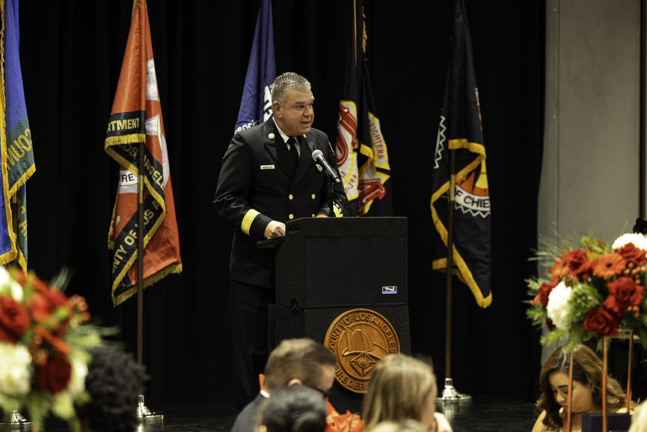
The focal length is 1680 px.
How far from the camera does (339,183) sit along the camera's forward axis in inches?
290

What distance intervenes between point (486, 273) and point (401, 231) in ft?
16.0

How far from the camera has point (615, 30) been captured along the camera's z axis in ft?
41.4

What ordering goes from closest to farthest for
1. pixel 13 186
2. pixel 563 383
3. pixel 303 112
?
pixel 563 383 → pixel 303 112 → pixel 13 186

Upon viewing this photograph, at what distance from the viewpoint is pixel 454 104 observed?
11.7m

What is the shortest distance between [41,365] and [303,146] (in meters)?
4.45

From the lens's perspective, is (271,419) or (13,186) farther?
(13,186)

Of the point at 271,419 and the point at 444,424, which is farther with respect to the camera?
the point at 444,424

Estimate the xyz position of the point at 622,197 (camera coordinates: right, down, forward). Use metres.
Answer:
(2.24, -0.14, 12.59)

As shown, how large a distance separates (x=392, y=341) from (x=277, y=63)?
5492mm

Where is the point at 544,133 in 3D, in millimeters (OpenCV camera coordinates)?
(1688, -628, 12844)

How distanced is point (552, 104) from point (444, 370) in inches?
85.6

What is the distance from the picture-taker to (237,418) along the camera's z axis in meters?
4.90

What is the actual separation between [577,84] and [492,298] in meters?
1.84

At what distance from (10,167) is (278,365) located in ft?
16.4

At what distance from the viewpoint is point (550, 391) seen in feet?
21.2

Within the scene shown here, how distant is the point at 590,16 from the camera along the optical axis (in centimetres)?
1256

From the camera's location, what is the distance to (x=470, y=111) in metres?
11.6

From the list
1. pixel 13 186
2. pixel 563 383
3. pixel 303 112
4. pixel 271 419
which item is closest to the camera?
pixel 271 419

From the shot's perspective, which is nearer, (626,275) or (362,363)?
(626,275)

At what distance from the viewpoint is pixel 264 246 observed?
7.16 metres

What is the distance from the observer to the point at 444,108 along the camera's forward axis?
11.7m

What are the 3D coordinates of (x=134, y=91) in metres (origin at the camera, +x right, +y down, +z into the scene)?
(-1.13, -0.74, 10.03)
